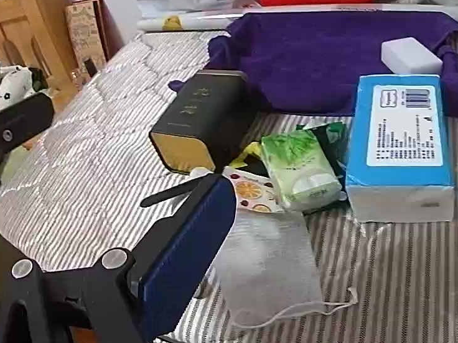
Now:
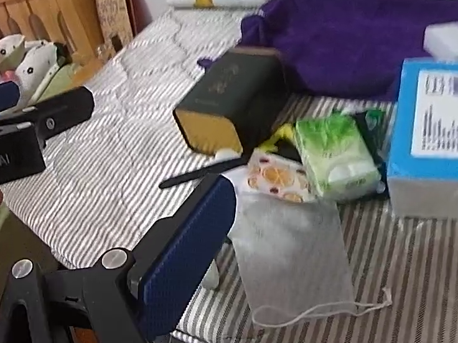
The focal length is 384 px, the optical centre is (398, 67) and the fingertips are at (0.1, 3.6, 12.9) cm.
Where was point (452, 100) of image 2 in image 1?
[404, 112]
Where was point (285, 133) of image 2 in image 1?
[252, 150]
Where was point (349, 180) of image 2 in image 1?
[312, 191]
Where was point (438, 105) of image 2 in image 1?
[391, 118]
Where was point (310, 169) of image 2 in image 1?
[277, 182]
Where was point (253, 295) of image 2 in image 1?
[232, 300]
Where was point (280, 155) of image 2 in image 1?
[249, 170]
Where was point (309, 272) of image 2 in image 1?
[281, 276]
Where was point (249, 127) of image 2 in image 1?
[220, 146]
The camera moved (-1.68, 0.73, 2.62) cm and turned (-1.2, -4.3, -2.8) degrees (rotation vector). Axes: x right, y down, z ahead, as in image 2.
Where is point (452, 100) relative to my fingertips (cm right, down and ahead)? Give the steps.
In image 1: (404, 112)
Lens distortion: small
Corrected for the turn = (404, 112) rotated by (1.2, 4.3, 2.8) degrees = (431, 105)
Shift in x = 431 − 452 = -21 px
Pixels from centre = 431 − 398 = 33 px
Depth = (focal length × move right − pixels from centre × move ahead) ÷ shift = (384 × (-1.68) − 33 × 2.62) ÷ (-21) = (-645.12 − 86.46) ÷ (-21) = -731.58 ÷ (-21) = 34.8 cm
Right of the camera = (x − centre x) × depth ÷ focal length = (452 − 398) × 34.8 ÷ 384 = 4.9 cm
Down from the camera = (y − centre y) × depth ÷ focal length = (100 − 67) × 34.8 ÷ 384 = 3.0 cm
Offset = (right, down, depth) − fingertips = (4.9, 3.0, 34.8) − (0.1, 3.6, 12.9) = (4.8, -0.6, 21.9) cm
Between the fingers? no
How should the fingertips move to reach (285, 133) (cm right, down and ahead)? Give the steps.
In image 1: (252, 150)
Lens distortion: too large to triangulate
Depth by eye ≈ 35.6 cm
Right of the camera ≈ -11.0 cm
Down from the camera ≈ 6.5 cm
Offset = (right, down, depth) − fingertips = (-11.0, 6.5, 35.6) − (0.1, 3.6, 12.9) = (-11.1, 2.9, 22.7) cm
Between the fingers? no
